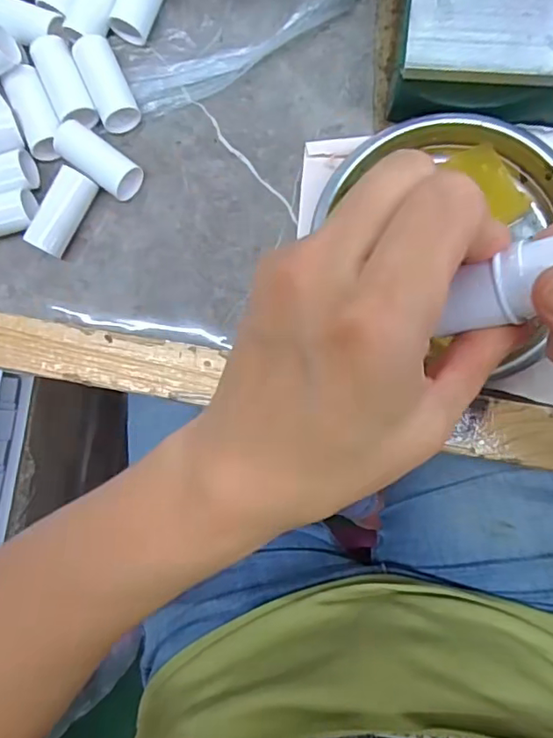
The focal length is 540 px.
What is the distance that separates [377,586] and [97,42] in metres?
0.36

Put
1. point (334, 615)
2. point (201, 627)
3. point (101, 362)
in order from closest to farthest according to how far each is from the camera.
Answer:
point (101, 362) < point (334, 615) < point (201, 627)

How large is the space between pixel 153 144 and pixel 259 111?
0.06 metres

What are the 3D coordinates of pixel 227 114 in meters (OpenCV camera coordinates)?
(-0.027, -0.140, 0.296)

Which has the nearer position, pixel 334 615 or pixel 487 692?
pixel 487 692

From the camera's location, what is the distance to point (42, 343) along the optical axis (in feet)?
0.90

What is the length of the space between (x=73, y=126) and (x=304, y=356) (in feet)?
0.74

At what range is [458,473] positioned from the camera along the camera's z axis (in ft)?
1.25

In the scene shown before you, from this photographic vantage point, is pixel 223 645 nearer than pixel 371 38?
No

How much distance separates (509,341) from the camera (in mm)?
177

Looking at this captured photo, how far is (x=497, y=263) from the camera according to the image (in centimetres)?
16.3

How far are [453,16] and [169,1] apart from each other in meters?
0.16

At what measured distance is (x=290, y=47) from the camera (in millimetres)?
296

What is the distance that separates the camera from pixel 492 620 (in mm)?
327

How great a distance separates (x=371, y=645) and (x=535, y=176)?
0.874 feet

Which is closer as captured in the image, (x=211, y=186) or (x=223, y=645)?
(x=211, y=186)

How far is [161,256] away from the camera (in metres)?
0.30

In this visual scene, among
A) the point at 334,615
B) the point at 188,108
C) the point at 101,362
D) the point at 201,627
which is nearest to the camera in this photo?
the point at 101,362

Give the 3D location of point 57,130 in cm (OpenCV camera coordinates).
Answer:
(-11.7, -12.7, 28.6)

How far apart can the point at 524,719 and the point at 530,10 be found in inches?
13.02

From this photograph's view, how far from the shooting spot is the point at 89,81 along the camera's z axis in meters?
0.29

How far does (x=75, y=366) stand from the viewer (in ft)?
0.89

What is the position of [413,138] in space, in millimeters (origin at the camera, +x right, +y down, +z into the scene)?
(70, -118, 275)
